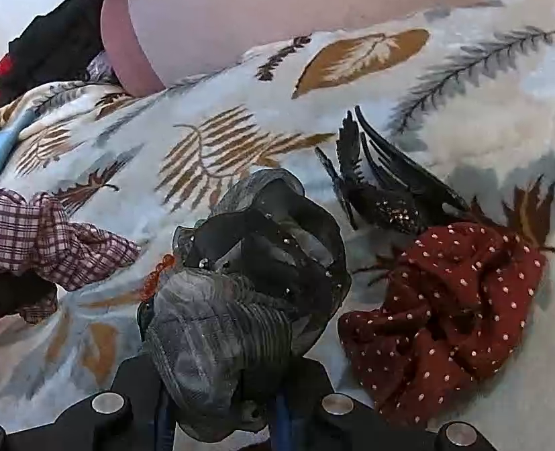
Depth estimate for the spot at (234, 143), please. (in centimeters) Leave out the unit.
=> 35.3
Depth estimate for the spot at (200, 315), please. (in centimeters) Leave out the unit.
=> 8.5
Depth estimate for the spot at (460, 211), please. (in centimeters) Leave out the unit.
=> 19.4
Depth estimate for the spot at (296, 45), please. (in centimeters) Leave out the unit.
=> 48.9
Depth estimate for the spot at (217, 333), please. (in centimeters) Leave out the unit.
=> 8.3
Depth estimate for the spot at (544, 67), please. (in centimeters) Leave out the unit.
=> 26.3
